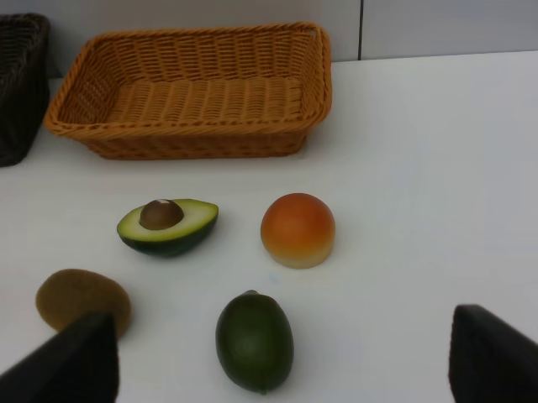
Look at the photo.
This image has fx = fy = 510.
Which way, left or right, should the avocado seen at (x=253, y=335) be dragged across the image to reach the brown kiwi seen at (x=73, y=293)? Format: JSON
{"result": "left"}
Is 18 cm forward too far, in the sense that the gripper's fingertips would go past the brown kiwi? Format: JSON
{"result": false}
